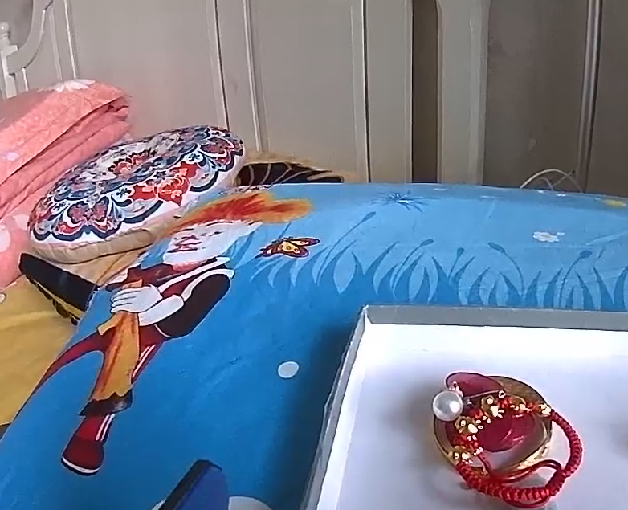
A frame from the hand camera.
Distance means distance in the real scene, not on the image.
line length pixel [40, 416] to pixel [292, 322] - 19 cm
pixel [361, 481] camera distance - 21 cm
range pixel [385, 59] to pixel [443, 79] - 11 cm
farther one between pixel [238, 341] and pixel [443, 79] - Pixel [443, 79]
